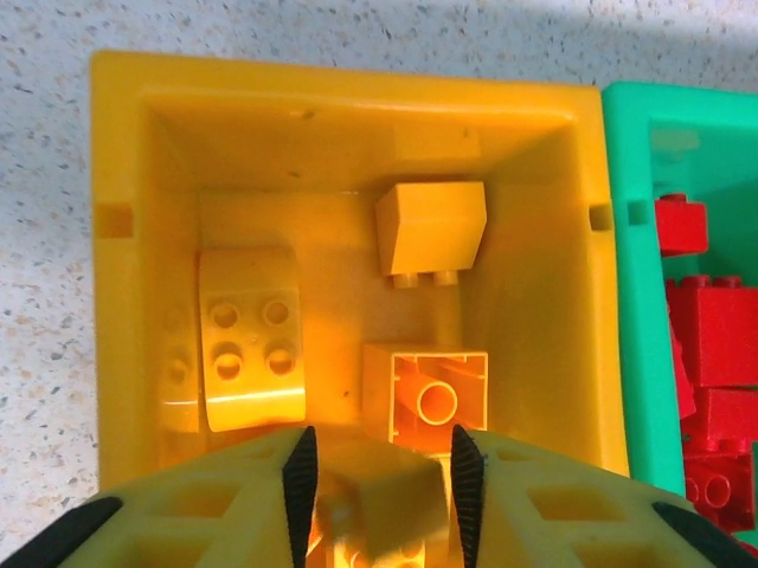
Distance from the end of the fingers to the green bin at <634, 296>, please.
7.4 centimetres

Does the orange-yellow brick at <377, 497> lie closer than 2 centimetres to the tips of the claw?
Yes

